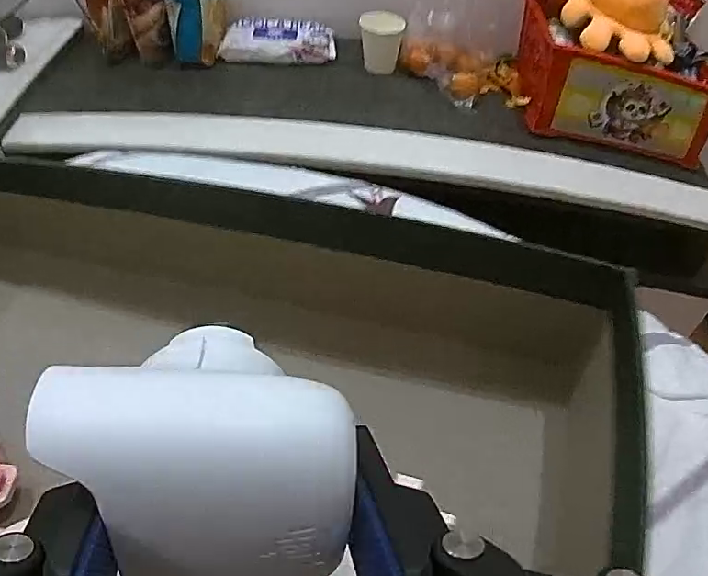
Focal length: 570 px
Could you check if the point at (597, 367) is closer to the camera than 27 centimeters? Yes or no? -> Yes.
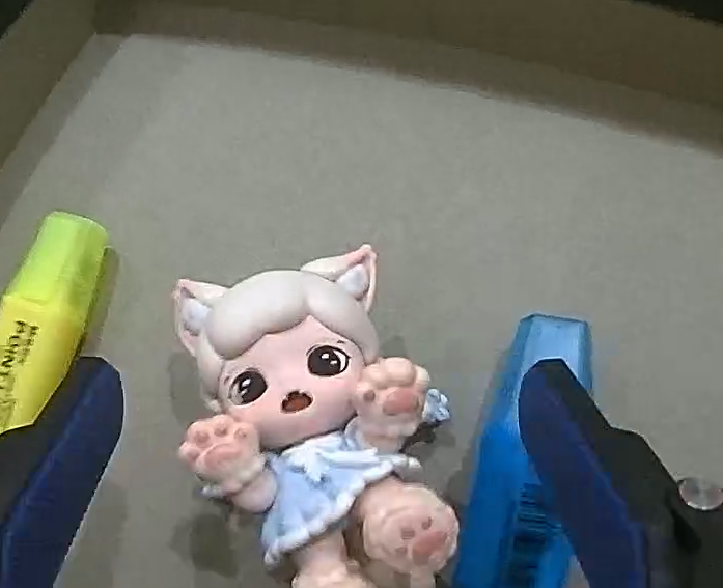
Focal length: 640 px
Could you check if the point at (376, 118) is closer to the camera than 9 centimeters? Yes or no? -> No.
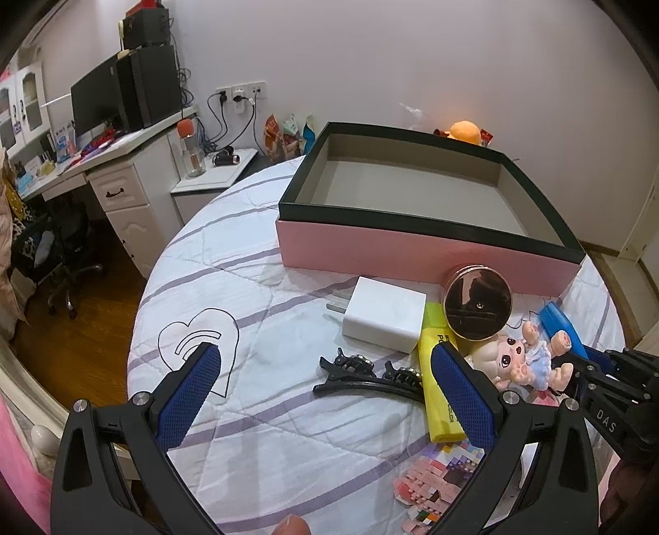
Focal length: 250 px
Could you check if the point at (280, 440) is closer to the camera than 20 centimeters? Yes or no? -> Yes.
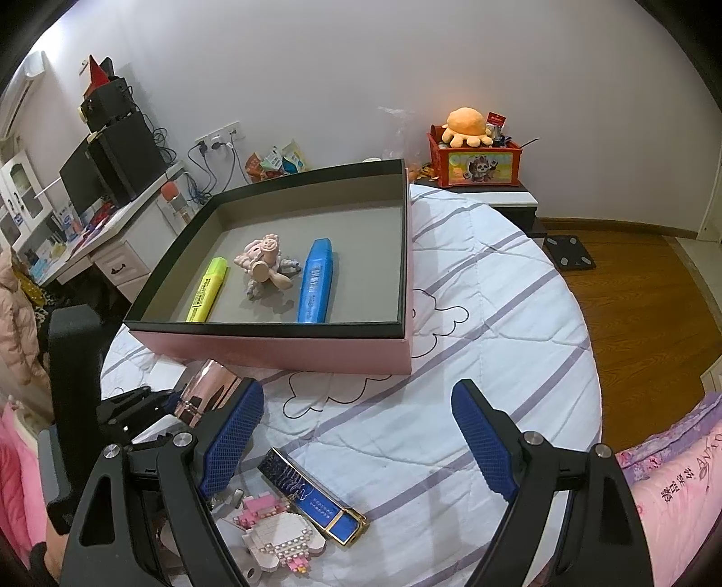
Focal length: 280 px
Could you check if the point at (359, 219) is closer to the camera than 60 centimeters? Yes or no? -> Yes.
